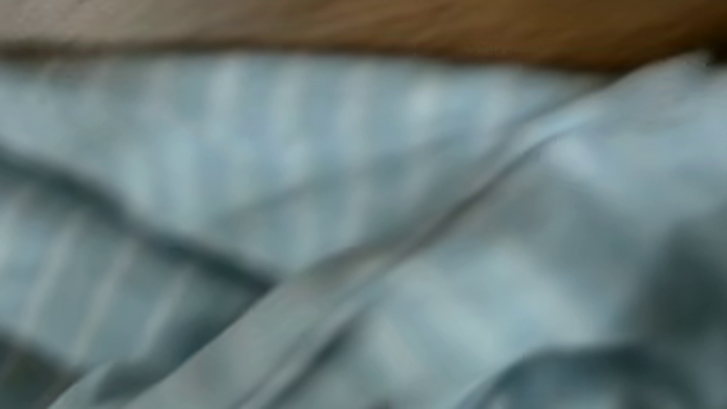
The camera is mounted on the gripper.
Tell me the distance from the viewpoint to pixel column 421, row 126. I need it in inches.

4 in

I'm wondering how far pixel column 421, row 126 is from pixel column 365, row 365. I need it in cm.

4 cm

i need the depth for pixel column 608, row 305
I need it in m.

0.10 m

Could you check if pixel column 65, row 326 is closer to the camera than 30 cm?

Yes

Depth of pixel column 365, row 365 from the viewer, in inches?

4 in

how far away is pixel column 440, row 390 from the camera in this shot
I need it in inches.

4 in

